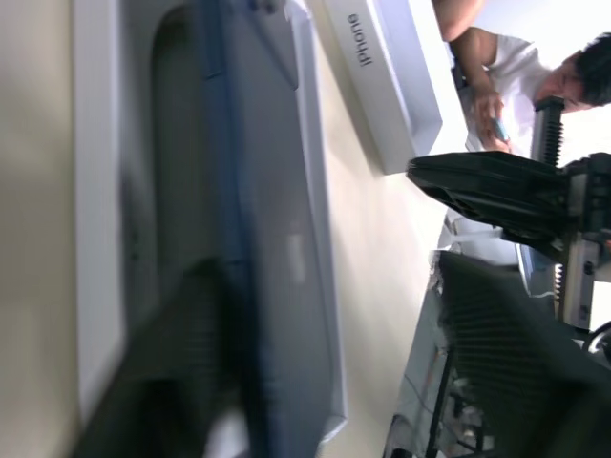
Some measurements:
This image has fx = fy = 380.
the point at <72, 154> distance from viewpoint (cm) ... 10
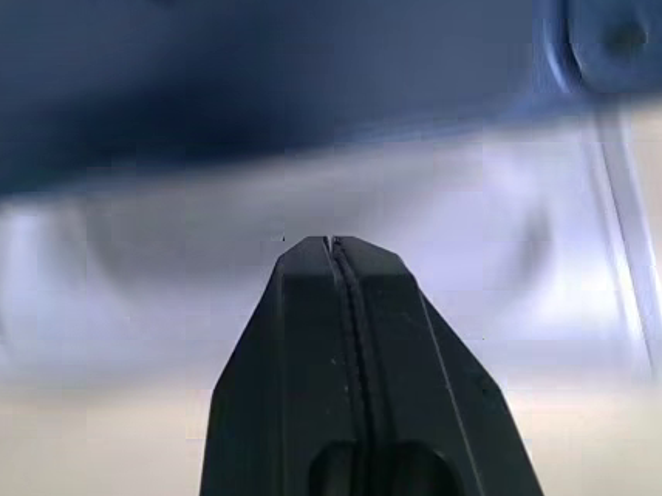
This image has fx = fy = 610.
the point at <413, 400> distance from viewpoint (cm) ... 6
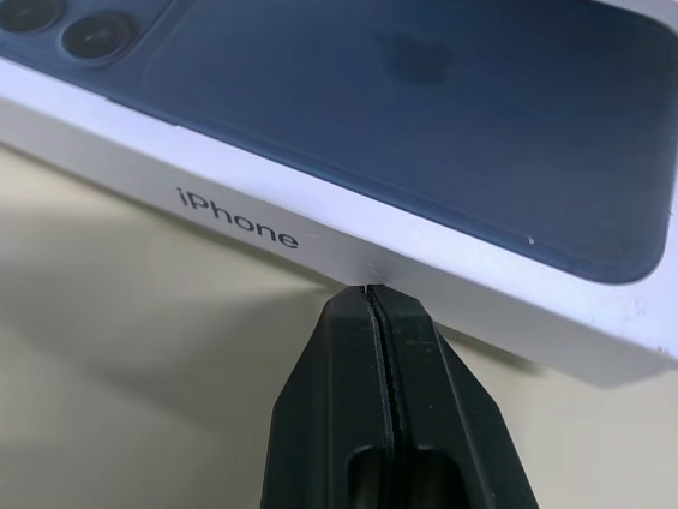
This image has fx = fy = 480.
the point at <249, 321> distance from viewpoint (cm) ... 10
